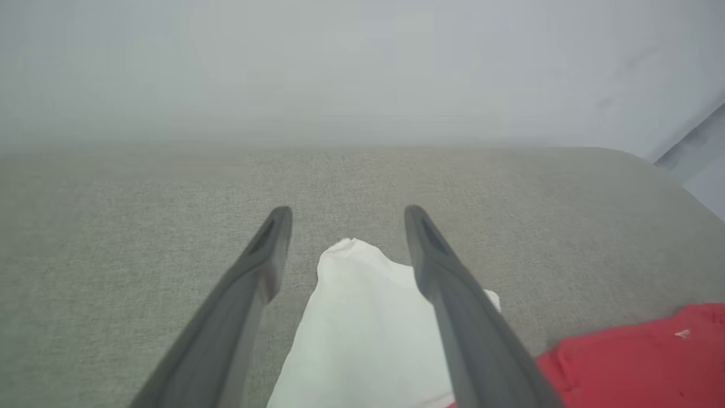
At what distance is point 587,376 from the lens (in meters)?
0.210

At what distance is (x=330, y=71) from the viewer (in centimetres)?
40.7

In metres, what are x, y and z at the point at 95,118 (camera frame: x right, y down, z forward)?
(-0.373, -0.119, 0.378)

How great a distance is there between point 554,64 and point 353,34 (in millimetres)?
368

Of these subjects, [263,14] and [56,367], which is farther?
[263,14]

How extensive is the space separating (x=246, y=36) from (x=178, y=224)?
257 mm

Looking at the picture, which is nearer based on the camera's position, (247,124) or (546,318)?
(546,318)

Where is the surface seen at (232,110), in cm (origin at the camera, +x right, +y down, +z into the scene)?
(-19.2, -13.9, 41.6)

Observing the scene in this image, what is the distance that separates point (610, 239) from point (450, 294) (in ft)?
1.208

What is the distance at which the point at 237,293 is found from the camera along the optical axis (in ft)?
0.223

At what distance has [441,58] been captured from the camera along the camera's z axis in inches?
17.05

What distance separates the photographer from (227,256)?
0.220 meters

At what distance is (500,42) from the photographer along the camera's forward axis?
43.6 centimetres

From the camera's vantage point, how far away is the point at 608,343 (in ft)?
0.746

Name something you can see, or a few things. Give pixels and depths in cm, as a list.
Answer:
- sleeve (359,321): 20.5 cm

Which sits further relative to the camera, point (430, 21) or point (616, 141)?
point (616, 141)

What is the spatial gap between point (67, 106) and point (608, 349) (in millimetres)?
654

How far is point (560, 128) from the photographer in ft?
2.036
